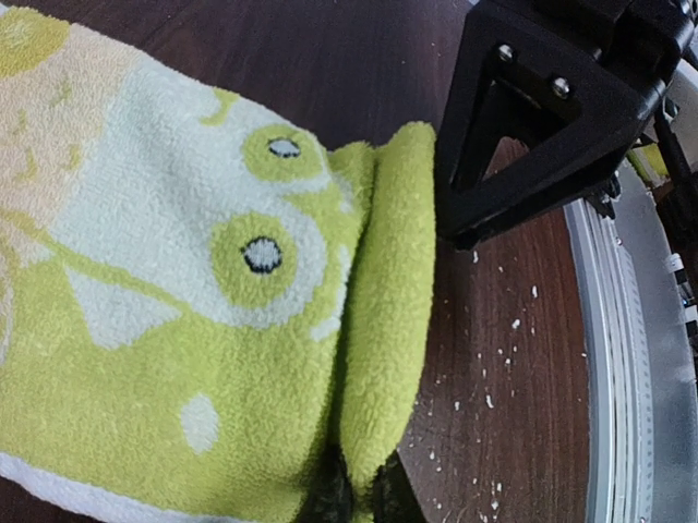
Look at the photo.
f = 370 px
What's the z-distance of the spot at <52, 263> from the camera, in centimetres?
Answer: 6.3 centimetres
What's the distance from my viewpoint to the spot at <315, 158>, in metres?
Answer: 0.105 metres
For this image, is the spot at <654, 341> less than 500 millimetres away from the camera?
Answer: yes
